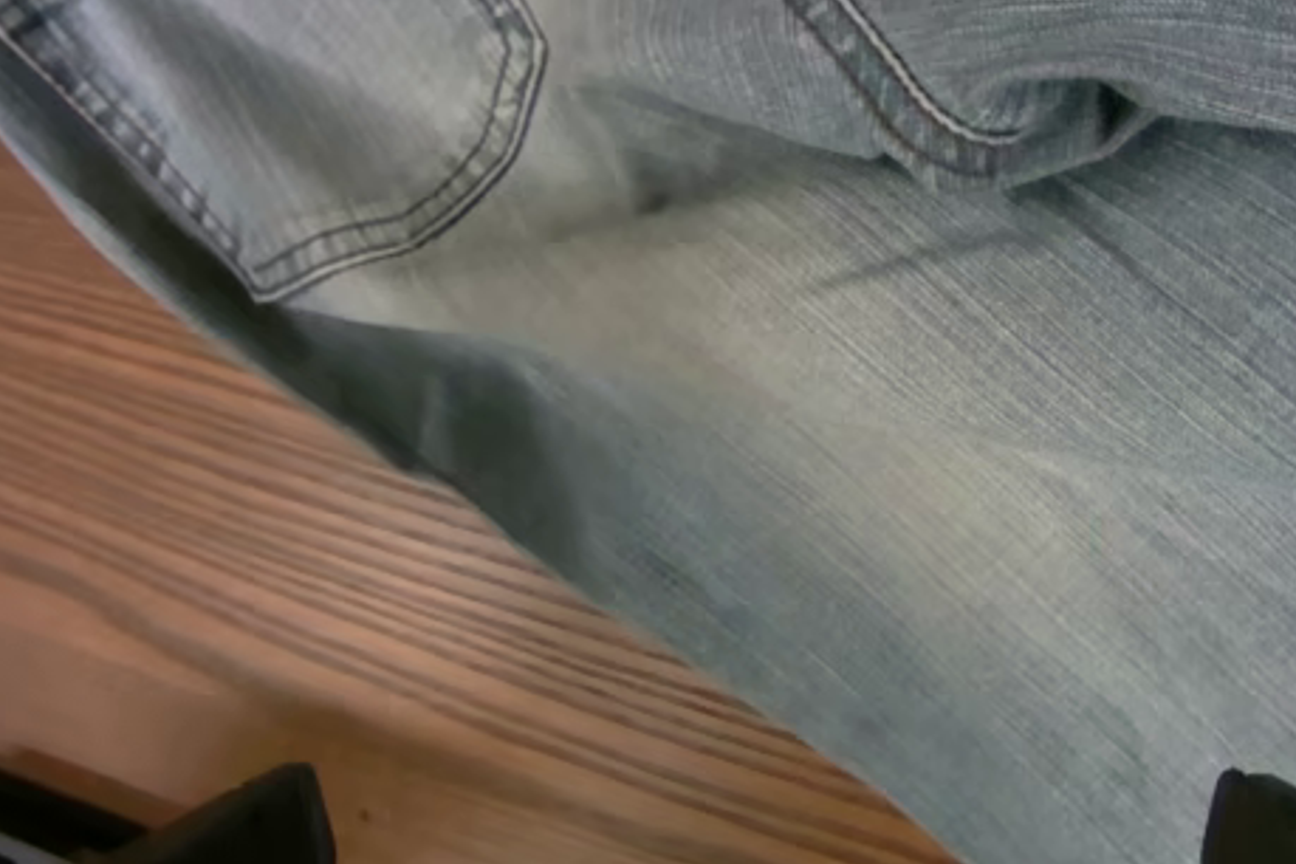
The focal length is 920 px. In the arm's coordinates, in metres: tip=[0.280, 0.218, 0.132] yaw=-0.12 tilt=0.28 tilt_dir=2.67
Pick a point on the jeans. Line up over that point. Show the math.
Jeans: at (1012, 328)
Where the gripper would land: (945, 435)
Gap right in the image ≈ 0.014 m
Gap up in the image ≈ 0.028 m
Image right, in the arm's axes = (cos(yaw), sin(yaw)) = (cos(-0.12), sin(-0.12)) = (0.993, -0.120)
Image up, in the arm's axes = (-sin(yaw), cos(yaw)) = (0.120, 0.993)
Move = gap right × image right + gap up × image up = 0.014 × (0.993, -0.120) + 0.028 × (0.120, 0.993) = (0.017, 0.026) m
Target = tip + move = (0.280, 0.218) + (0.017, 0.026) = (0.297, 0.244) m
Distance to move = √(0.017² + 0.026²) = 0.031 m
Lined up before moving (within 0.02 m)? 0.031 ≥ 0.02, so no
